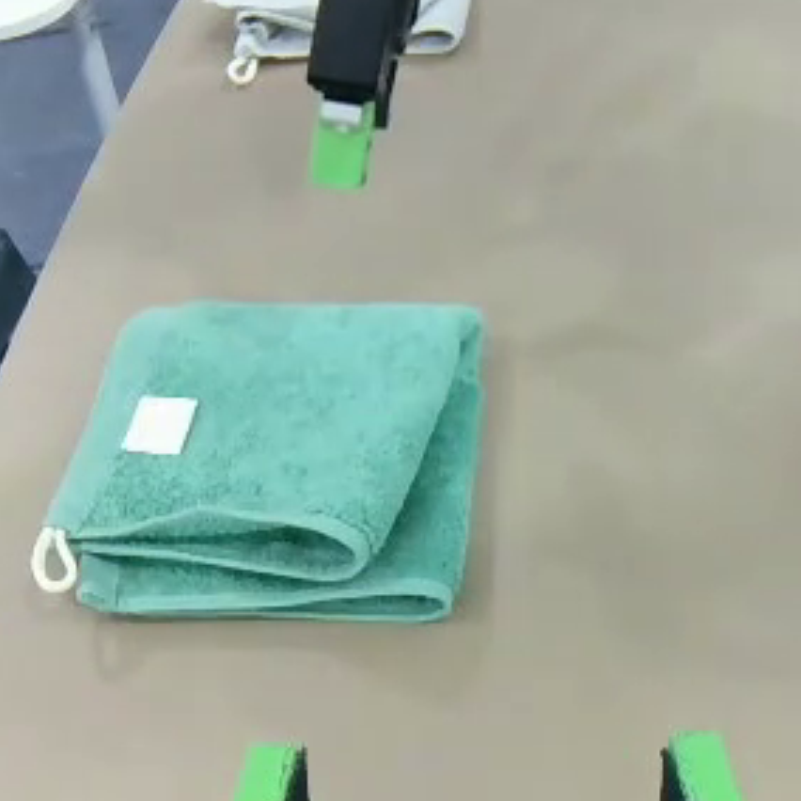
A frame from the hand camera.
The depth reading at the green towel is 44.0 cm.
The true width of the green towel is 19.2 cm.
